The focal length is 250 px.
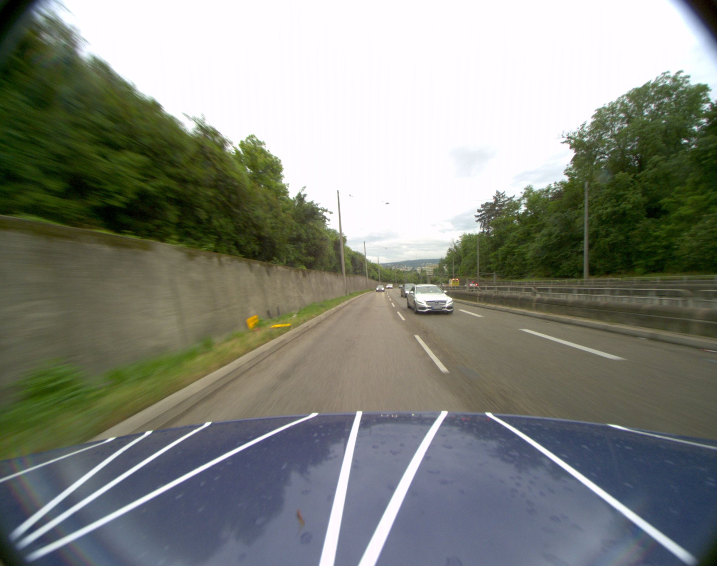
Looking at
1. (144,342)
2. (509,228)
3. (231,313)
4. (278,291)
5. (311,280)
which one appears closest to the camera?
(144,342)

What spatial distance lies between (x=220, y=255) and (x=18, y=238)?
6987 mm

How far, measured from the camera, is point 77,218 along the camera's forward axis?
5.35 m

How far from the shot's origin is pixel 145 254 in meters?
4.60

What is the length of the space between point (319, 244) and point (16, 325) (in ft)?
61.5

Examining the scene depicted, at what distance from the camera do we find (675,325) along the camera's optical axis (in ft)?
19.8

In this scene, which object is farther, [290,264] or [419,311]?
[290,264]

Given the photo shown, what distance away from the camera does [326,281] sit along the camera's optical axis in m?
19.4

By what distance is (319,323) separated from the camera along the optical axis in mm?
10179

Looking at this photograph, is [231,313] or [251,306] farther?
[251,306]

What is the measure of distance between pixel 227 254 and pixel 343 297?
46.5 feet

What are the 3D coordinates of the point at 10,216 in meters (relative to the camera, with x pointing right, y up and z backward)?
(-7.01, 1.39, -5.05)

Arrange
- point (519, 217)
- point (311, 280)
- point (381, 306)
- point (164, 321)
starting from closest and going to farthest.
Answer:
point (164, 321) → point (311, 280) → point (381, 306) → point (519, 217)

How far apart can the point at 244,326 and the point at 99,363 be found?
3.85 m

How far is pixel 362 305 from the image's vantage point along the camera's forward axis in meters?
18.1

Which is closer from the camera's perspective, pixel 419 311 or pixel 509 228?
pixel 419 311

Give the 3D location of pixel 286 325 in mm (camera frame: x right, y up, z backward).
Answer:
(-2558, -1379, -8762)

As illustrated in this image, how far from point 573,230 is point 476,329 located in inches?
1469

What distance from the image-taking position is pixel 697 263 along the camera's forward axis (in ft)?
63.9

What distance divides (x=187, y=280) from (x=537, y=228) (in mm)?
52368

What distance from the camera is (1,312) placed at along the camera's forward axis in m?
2.74

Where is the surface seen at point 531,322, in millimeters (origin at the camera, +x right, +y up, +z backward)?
(6771, -1453, -9940)

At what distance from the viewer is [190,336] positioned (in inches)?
211
